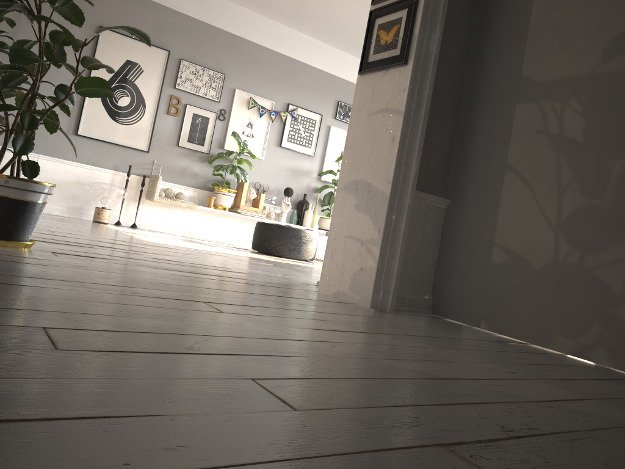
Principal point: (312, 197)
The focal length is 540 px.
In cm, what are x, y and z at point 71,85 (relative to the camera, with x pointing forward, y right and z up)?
(242, -108, 50)

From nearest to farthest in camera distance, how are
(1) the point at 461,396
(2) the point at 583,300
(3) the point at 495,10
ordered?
(1) the point at 461,396, (2) the point at 583,300, (3) the point at 495,10

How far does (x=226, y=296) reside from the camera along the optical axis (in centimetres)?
202

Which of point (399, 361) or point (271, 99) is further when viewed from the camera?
point (271, 99)

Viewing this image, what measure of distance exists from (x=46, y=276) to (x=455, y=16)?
226 cm

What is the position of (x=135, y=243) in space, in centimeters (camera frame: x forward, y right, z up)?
(380, -124, -33)

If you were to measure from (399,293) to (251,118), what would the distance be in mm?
4795

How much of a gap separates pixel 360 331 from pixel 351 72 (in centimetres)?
661

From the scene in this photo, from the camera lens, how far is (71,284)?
165cm

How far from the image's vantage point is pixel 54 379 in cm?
80

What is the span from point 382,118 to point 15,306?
6.22 ft

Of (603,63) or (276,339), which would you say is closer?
(276,339)

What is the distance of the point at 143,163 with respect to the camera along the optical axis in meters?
6.30

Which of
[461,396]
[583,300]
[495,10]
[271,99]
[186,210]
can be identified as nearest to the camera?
[461,396]

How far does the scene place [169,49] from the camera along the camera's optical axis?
6.41 m

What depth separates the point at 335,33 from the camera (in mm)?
7210

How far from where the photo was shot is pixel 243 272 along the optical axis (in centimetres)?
312

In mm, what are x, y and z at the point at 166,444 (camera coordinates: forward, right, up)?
(652, -176, -298)

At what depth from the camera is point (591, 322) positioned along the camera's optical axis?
6.93ft

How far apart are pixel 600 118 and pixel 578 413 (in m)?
1.44

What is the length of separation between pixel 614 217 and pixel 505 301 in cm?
60

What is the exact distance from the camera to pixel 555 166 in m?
2.36

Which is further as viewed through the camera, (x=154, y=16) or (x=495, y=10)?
(x=154, y=16)
